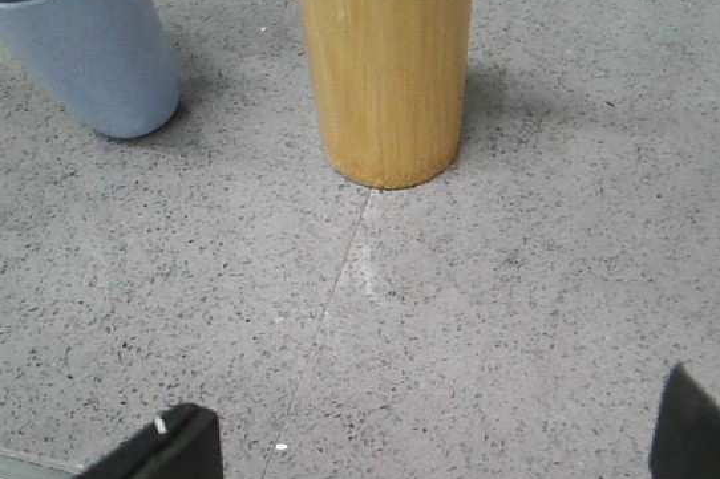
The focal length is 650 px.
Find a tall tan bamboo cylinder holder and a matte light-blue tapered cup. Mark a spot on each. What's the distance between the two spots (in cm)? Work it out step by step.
Tall tan bamboo cylinder holder: at (385, 23), depth: about 27.4 cm
Matte light-blue tapered cup: at (89, 36), depth: about 31.5 cm
Difference in the image plane: about 14.3 cm
Depth difference = 31.5 - 27.4 = 4.1 cm
Distance = sqrt(difference in the image plane^2 + depth difference^2) = sqrt(14.3^2 + 4.1^2) = 14.9 cm
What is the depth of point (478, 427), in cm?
28.4
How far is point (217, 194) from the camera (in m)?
0.36
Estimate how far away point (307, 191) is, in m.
0.36
